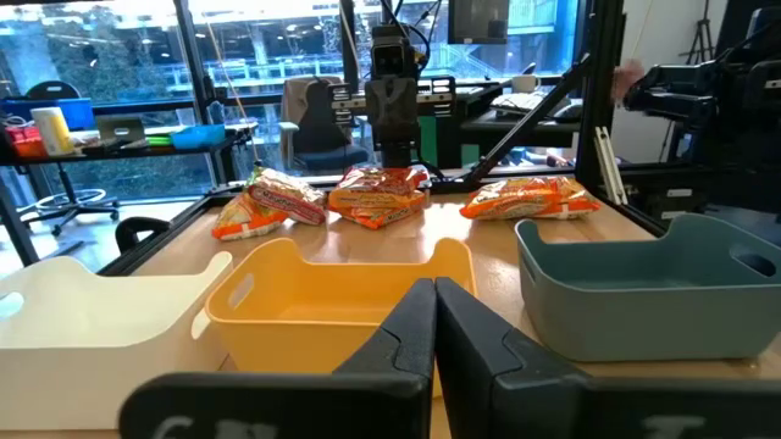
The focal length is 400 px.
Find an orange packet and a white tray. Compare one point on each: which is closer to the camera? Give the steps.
Orange packet: pixel (372, 187), depth ≈ 61.5 cm
White tray: pixel (101, 333), depth ≈ 37.7 cm
Comparison: 37.7 < 61.5
Answer: white tray
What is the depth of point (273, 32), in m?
3.068
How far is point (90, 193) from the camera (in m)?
3.293
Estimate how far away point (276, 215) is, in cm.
62.7
